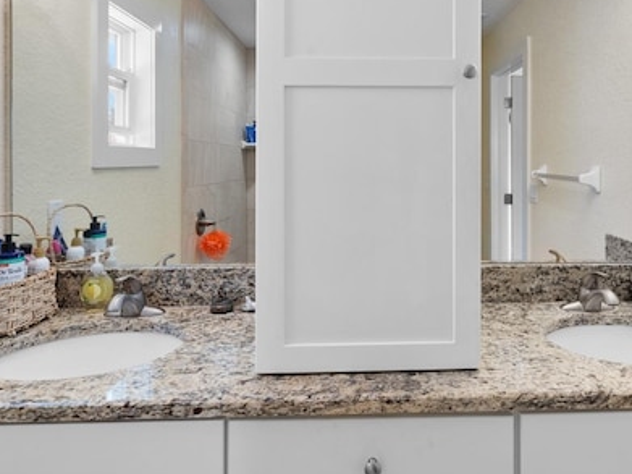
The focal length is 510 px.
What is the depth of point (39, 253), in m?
1.345
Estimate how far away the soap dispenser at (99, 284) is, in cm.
142.8
